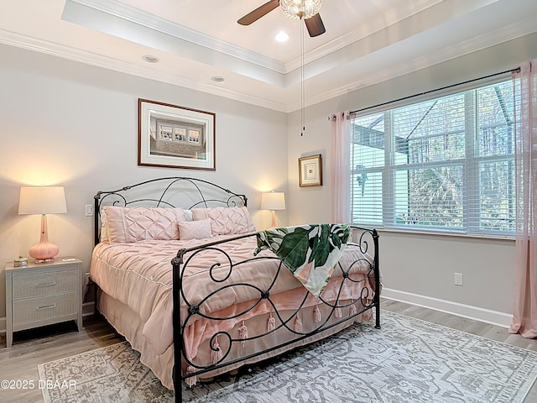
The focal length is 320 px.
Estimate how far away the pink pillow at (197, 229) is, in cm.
352.3
